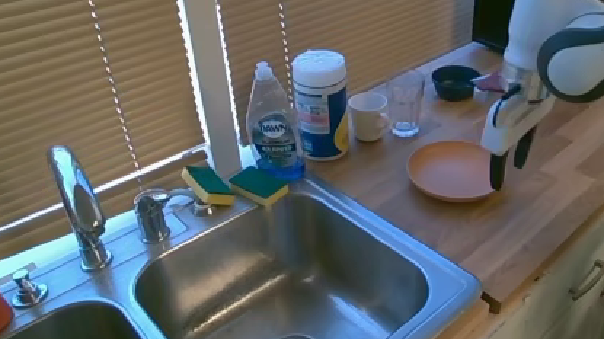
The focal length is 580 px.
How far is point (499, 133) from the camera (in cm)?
86.6
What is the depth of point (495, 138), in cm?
87.3
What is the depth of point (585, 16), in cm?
80.0
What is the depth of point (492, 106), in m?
0.869
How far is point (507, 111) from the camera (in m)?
0.857
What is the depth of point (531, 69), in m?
0.858
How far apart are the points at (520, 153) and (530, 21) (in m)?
0.282
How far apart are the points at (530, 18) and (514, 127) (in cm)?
16.8
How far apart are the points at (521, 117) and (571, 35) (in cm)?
20.2
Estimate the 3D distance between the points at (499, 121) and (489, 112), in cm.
2.0
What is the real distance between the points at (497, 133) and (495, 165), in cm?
9.6
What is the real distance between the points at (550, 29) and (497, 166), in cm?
24.2
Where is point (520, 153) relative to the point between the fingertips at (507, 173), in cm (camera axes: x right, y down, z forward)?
2.7, -3.4, 1.6
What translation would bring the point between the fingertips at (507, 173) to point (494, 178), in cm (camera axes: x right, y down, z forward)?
-3.2, 0.4, -4.1
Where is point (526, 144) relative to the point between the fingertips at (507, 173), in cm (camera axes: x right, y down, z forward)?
3.3, -5.0, 0.1
